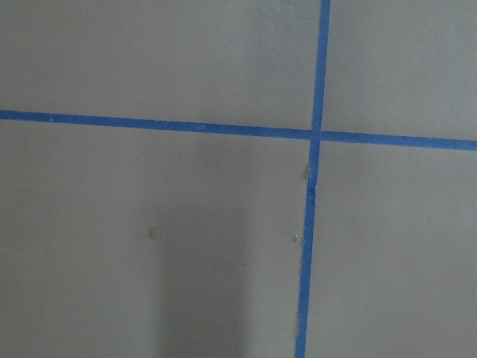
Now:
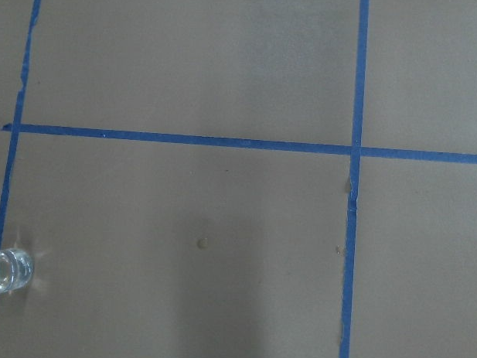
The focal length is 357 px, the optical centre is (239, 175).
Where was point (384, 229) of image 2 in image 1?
[344, 217]
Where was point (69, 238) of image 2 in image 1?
[14, 228]
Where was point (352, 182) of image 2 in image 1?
[311, 169]
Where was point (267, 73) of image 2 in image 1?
[223, 52]
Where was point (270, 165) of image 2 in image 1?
[226, 150]
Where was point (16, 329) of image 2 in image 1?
out of view
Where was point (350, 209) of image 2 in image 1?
[309, 197]
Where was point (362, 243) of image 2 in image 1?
[321, 233]
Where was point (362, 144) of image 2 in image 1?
[323, 128]
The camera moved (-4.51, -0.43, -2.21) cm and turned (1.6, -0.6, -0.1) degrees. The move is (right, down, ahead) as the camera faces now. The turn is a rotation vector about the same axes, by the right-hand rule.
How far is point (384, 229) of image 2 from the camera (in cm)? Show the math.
Same point in image 1: (344, 217)
Lens distortion: small
With the camera's turn undone = (344, 217) rotated by (-1.6, 0.6, 0.1) degrees = (348, 227)
Disparity in x = 348 − 384 = -36 px
Pixels from centre = 348 − 239 = 109 px
Depth = (focal length × move right − pixels from centre × move ahead) / disparity = (357 × (-4.51) − 109 × (-2.21)) / (-36) = (-1610.07 − (-240.89)) / (-36) = -1369.18 / (-36) = 38.0 cm
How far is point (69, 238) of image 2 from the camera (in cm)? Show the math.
Same point in image 1: (14, 228)
Lens distortion: small
With the camera's turn undone = (14, 228) rotated by (-1.6, 0.6, 0.1) degrees = (18, 237)
Disparity in x = 18 − 69 = -51 px
Pixels from centre = 18 − 239 = -221 px
Depth = (focal length × move right − pixels from centre × move ahead) / disparity = (357 × (-4.51) − (-221) × (-2.21)) / (-51) = (-1610.07 − 488.41) / (-51) = -2098.48 / (-51) = 41.1 cm
